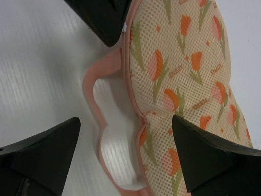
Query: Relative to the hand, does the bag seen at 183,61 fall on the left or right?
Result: Hmm, right.
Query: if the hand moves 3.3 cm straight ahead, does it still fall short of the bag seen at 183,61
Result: yes
